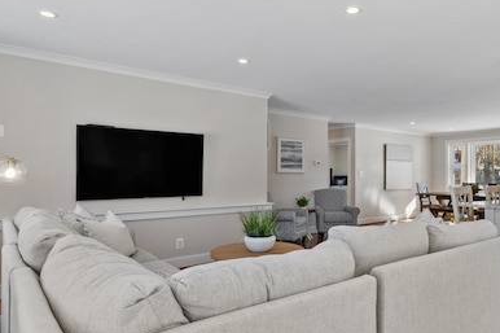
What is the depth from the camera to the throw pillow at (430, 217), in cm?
219.1
